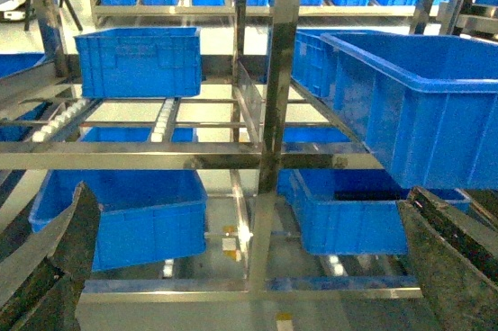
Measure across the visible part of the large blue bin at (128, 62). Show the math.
Actual span ≈ 31.1 cm
Opposite edges: (80, 63), (200, 61)
Span in the image = √((200 − 80)² + (63 − 61)²) = 120 px
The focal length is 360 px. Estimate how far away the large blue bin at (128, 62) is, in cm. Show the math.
Distance = focal length × actual span ÷ span in the image = 360 × 31.1 ÷ 120 = 93.3 cm
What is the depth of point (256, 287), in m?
0.870
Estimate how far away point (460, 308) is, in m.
0.076
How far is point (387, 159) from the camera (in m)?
0.578
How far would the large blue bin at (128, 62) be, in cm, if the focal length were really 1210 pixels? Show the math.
Distance = focal length × actual span ÷ span in the image = 1210 × 31.1 ÷ 120 = 313.6 cm
